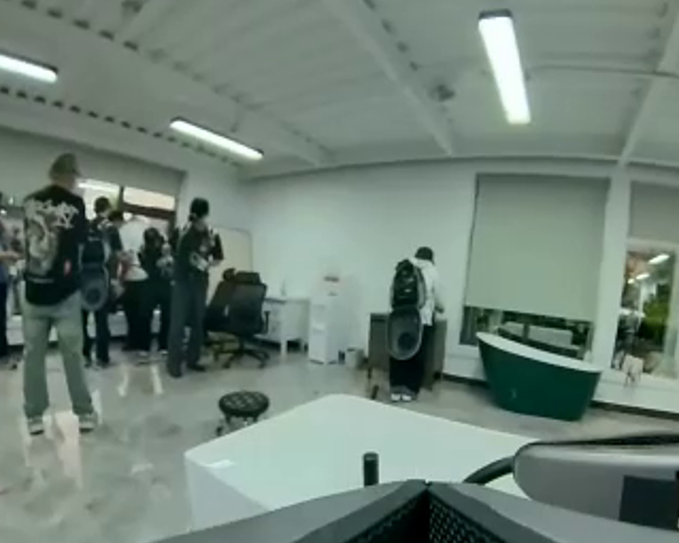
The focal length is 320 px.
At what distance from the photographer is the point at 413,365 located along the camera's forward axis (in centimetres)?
288.1

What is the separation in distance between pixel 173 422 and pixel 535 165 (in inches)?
169.16

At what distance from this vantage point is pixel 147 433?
192.6 centimetres

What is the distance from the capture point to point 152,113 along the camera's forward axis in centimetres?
383.2

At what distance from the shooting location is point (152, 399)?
8.131ft

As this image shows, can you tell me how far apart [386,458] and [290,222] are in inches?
178.64

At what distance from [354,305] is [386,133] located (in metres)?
2.244

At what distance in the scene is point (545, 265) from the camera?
10.311 ft

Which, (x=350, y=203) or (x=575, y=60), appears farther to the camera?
(x=350, y=203)

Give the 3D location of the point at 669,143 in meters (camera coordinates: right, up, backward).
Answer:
(3.206, 1.512, -2.174)

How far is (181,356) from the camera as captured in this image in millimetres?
3096

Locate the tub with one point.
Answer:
(539,384)

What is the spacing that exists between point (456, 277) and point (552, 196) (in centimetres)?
148.5

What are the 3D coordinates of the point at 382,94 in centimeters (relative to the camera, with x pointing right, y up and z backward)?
(35.1, 175.1, -305.9)

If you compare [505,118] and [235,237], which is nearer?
[505,118]

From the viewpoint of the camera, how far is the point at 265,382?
3183 mm

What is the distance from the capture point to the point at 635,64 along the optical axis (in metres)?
1.572

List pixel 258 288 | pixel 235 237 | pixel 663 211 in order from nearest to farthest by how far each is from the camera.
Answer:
pixel 663 211 → pixel 258 288 → pixel 235 237
